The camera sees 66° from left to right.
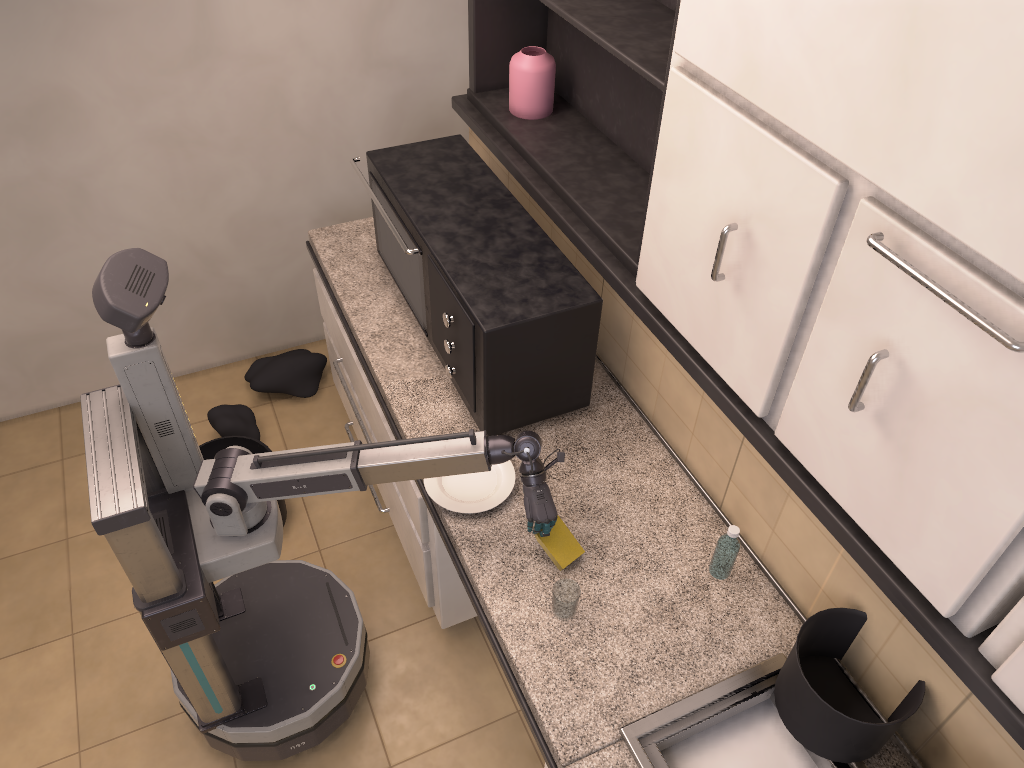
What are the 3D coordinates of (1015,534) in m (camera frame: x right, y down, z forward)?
(0.821, 0.246, 1.292)

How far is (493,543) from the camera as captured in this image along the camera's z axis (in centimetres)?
209.6

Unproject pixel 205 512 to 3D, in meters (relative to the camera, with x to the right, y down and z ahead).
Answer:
(-0.831, 0.349, 2.149)

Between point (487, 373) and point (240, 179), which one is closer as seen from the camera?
point (487, 373)

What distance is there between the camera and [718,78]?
1.638 meters

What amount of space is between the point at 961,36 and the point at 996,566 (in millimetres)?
862

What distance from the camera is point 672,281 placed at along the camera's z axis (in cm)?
201.4

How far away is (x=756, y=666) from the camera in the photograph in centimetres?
185.0

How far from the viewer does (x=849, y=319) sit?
58.36 inches

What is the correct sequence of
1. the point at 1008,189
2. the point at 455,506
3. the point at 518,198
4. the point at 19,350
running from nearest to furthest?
the point at 1008,189 < the point at 455,506 < the point at 518,198 < the point at 19,350

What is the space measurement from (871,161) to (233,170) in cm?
268.2

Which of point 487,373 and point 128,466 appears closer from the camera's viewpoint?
point 128,466

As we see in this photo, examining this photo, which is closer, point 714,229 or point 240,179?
point 714,229

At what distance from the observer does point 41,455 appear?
3.452m

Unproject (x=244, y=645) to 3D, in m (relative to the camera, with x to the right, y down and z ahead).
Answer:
(-0.866, 0.847, 2.566)

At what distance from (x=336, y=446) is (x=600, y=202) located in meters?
1.123

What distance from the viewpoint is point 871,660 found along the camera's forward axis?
1.762m

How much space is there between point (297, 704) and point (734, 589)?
1.372 m

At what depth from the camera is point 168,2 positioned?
2.804 meters

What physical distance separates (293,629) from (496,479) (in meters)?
0.937

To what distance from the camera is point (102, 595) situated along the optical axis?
2.965m

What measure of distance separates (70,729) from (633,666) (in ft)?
6.400

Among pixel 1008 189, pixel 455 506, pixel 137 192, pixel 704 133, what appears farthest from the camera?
pixel 137 192
